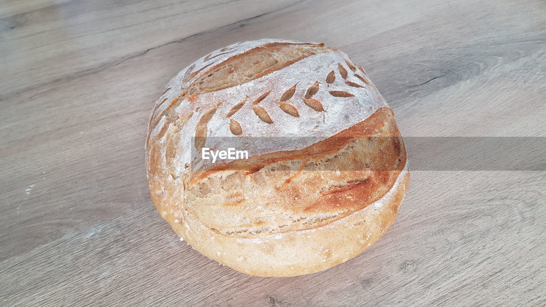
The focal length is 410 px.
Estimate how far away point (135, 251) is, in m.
0.405
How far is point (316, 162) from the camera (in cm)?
33.2
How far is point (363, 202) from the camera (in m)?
0.336
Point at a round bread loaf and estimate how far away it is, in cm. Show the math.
Position in the image: (288, 163)
Opposite edges: (150, 131), (408, 183)
Size in the image = sqrt((408 - 150)**2 + (183 - 131)**2) = 263 px
True size ~ 22.0 cm
Depth = focal length * true size / size in the image = 410 * 22.0 / 263 = 34.3 cm
